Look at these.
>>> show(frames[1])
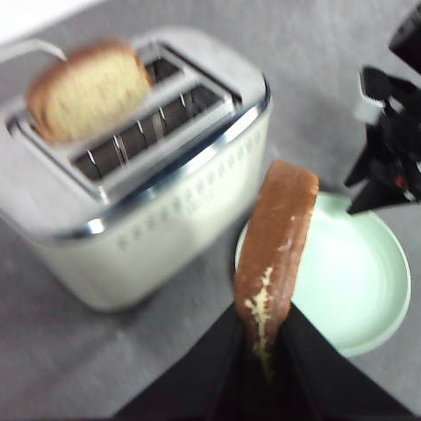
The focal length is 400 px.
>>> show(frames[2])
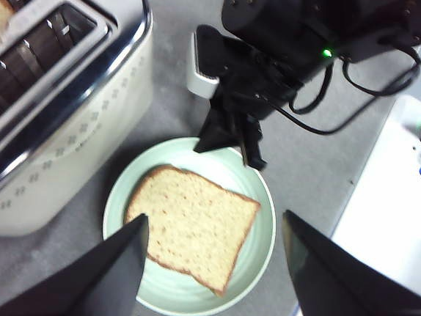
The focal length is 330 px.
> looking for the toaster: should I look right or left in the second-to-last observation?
Left
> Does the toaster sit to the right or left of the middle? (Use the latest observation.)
Left
